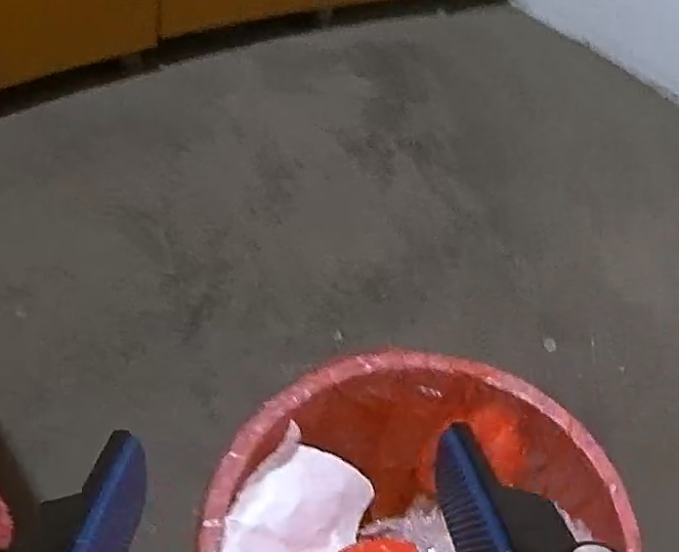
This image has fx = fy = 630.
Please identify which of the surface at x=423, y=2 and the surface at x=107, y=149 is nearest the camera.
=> The surface at x=107, y=149.
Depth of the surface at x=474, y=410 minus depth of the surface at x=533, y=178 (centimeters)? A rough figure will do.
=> Roughly -67 centimetres.
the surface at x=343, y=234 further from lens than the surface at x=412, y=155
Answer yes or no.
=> No.
